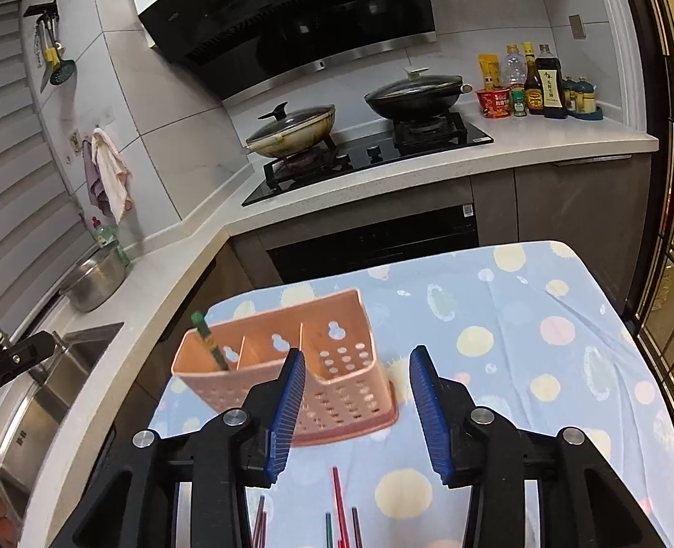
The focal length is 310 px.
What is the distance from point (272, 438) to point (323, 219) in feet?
2.540

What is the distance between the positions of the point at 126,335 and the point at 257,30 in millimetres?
1017

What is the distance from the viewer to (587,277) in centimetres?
34.9

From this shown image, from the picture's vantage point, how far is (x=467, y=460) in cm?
6.2

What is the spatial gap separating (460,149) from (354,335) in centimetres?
65.7

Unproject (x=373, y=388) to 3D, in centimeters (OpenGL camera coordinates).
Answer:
(3.1, -10.1, -26.5)

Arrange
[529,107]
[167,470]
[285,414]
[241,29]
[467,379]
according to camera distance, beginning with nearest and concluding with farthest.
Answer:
[167,470]
[285,414]
[467,379]
[241,29]
[529,107]

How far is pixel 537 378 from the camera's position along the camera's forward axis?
0.901ft

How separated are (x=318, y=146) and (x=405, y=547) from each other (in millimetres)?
1059

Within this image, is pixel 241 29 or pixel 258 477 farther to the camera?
pixel 241 29

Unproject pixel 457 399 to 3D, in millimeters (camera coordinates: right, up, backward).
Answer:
(35, -37, -83)

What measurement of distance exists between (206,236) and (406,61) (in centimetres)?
97.0

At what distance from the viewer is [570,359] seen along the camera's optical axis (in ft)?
0.894

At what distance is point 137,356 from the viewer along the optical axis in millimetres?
499

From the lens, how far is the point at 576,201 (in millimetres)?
669

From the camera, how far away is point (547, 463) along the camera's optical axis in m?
0.057

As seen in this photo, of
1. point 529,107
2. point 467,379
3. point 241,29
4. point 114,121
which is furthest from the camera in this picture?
point 529,107

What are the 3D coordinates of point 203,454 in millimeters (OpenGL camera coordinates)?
(-33, -43, -62)

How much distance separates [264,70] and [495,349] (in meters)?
1.207

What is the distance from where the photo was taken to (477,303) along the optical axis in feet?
1.289

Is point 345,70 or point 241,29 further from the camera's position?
point 345,70

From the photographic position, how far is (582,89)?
0.674 metres

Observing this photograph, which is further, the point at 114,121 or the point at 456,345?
the point at 114,121
